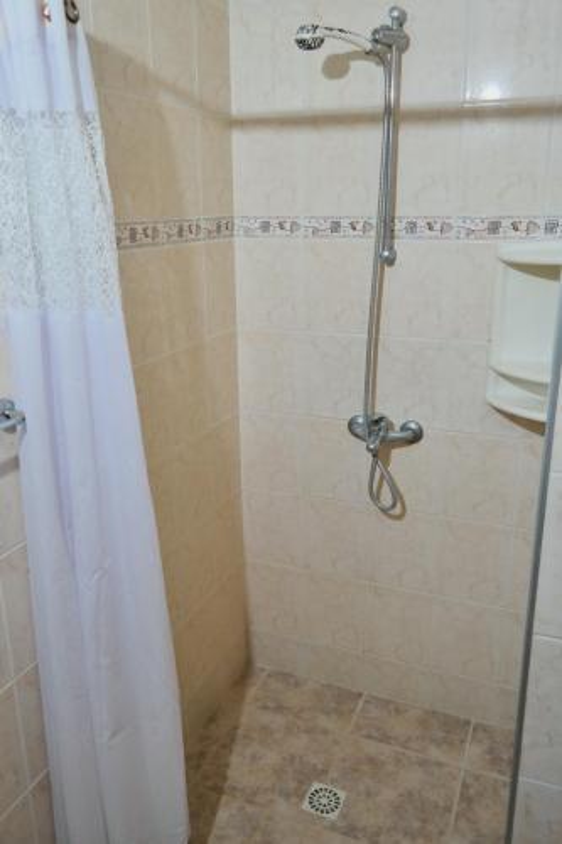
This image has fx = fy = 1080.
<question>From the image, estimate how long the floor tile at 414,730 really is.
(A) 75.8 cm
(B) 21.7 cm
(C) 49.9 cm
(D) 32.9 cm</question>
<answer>D</answer>
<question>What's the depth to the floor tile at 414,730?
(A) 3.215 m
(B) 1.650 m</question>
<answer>A</answer>
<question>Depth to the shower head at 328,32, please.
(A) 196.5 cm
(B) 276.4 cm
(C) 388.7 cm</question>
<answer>B</answer>
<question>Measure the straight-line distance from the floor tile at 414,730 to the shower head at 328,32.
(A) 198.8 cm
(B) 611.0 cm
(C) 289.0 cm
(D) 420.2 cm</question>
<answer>A</answer>
